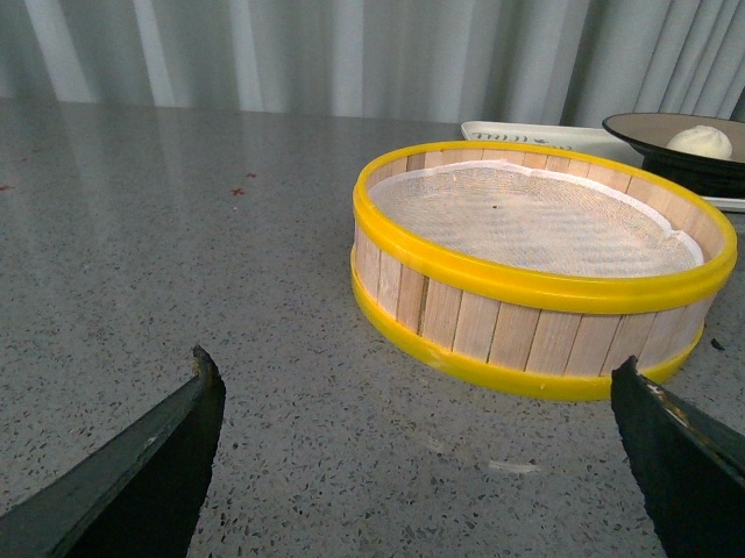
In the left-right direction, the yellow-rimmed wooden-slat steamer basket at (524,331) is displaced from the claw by two inches right.
